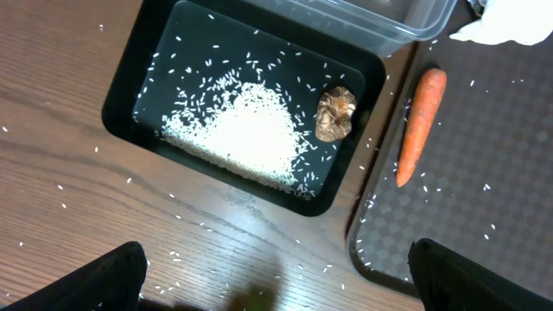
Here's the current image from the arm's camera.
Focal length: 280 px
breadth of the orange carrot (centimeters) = 2.5
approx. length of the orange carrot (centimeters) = 13.4
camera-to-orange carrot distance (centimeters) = 30.4
